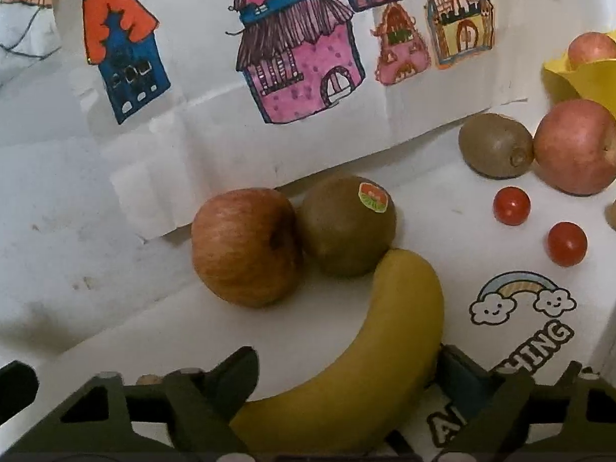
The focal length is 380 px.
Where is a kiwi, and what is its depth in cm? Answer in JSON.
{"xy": [348, 223], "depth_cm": 19.5}
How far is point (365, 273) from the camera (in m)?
0.21
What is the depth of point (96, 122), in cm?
16.9
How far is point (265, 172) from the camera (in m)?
0.23
